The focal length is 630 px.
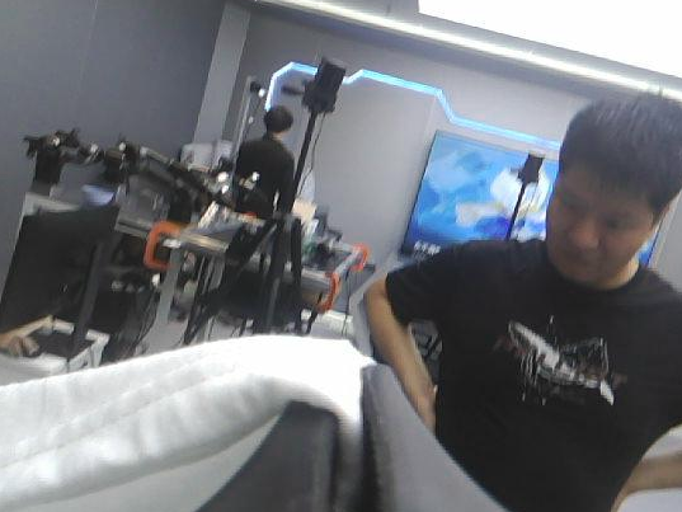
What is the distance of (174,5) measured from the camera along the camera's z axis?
14.944 feet

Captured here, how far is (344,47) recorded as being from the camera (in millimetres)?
4930

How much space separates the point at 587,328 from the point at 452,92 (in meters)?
4.129

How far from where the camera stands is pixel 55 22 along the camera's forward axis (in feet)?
11.301

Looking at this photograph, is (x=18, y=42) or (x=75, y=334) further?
(x=18, y=42)

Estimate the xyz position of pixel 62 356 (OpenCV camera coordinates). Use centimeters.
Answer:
(-86.7, 31.2, 197.8)

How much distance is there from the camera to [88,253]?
7.038 feet

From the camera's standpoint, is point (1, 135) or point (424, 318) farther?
point (1, 135)

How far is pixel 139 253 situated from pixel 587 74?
131.65 inches

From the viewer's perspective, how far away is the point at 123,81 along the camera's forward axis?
419.1 cm

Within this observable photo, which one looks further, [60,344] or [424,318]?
[60,344]

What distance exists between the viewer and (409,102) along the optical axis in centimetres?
482.4

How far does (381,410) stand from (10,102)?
369.0 cm

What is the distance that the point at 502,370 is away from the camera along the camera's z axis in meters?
0.938

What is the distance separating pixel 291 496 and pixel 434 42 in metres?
5.034

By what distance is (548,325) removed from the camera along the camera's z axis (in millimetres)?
908

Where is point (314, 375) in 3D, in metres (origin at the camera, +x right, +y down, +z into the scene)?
(-0.005, 0.021, 0.109)
